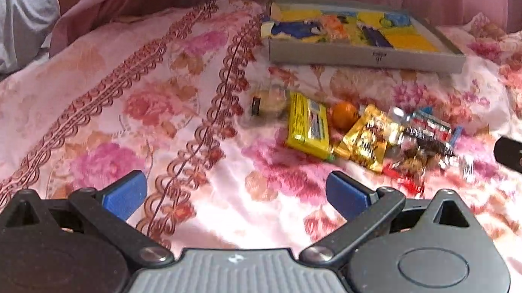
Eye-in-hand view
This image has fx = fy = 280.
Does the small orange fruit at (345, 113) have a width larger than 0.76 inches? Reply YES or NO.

YES

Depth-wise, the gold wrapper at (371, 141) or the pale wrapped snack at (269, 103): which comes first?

gold wrapper

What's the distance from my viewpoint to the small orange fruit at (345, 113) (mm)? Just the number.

345

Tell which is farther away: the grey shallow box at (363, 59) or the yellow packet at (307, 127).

grey shallow box

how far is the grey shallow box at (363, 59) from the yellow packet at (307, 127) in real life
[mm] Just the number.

157

